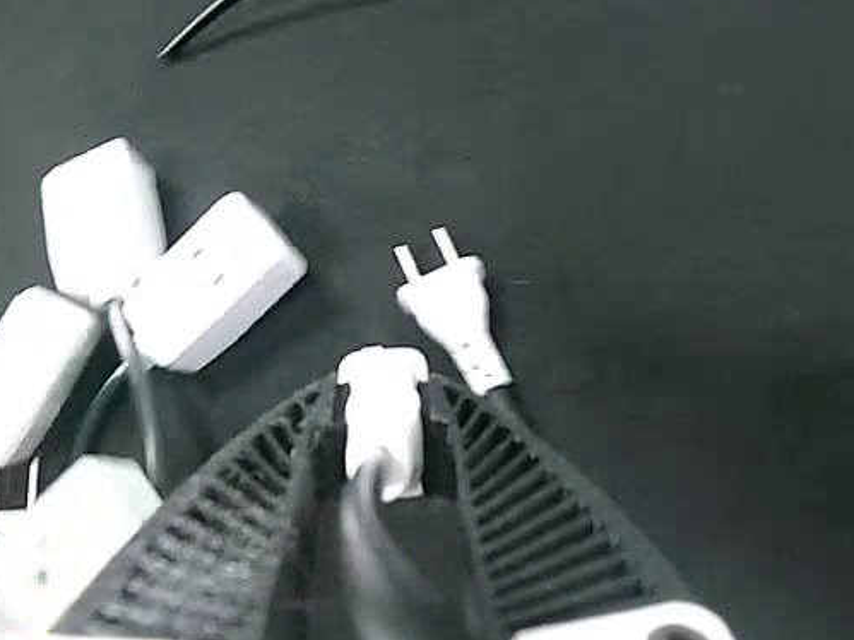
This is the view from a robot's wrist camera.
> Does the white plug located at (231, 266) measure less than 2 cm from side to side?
no
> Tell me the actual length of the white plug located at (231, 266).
Roughly 5 cm.
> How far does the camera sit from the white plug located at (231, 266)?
The depth is 22 cm.
